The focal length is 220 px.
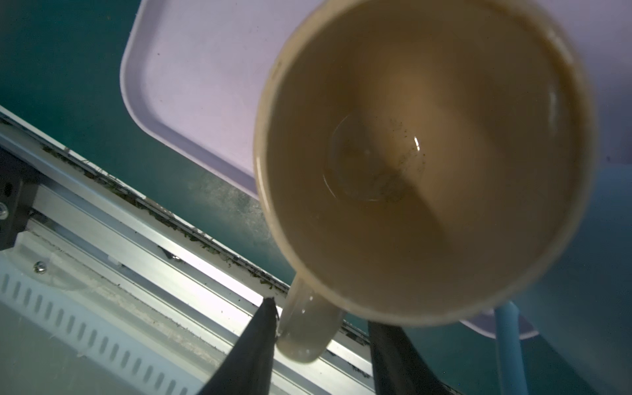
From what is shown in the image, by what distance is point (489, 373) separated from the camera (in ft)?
0.508

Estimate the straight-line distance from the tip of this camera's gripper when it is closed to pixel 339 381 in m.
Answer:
0.115

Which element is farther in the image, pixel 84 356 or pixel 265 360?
pixel 84 356

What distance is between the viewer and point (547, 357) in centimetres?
15.0

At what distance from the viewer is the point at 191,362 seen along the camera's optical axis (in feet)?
0.583

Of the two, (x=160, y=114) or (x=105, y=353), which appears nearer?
(x=160, y=114)

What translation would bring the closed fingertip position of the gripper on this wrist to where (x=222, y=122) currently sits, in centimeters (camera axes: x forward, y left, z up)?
(5.6, 6.4, 8.9)

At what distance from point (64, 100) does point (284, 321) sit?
0.722 ft

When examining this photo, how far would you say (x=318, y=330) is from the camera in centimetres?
8.4

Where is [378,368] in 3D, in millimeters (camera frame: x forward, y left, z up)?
(81, -22, -64)

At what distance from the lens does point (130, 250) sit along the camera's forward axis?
174 mm

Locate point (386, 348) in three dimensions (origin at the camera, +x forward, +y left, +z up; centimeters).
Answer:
(7.0, -2.2, -4.9)

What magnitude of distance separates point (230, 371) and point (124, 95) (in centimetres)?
16.9

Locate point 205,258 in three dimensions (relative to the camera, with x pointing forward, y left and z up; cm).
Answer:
(16.9, 8.5, -5.4)

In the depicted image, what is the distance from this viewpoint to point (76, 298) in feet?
0.599

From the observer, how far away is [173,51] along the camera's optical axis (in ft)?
0.485

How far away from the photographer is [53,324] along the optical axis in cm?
18.7

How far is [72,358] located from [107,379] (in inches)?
1.36

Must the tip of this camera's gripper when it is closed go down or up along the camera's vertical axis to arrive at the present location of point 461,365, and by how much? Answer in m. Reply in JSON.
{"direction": "down", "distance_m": 0.070}

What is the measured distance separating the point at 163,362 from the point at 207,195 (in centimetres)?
13.8

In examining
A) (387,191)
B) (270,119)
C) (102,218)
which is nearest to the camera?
(270,119)

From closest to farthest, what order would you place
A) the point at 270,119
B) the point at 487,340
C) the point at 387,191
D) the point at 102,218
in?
the point at 270,119 → the point at 387,191 → the point at 487,340 → the point at 102,218

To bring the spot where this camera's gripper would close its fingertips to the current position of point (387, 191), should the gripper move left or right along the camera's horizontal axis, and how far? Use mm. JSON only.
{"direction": "right", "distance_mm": 42}

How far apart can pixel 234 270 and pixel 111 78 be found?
6.20 inches

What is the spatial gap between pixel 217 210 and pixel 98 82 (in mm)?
121

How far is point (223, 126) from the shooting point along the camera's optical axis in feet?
0.495

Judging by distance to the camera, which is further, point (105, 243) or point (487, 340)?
point (105, 243)
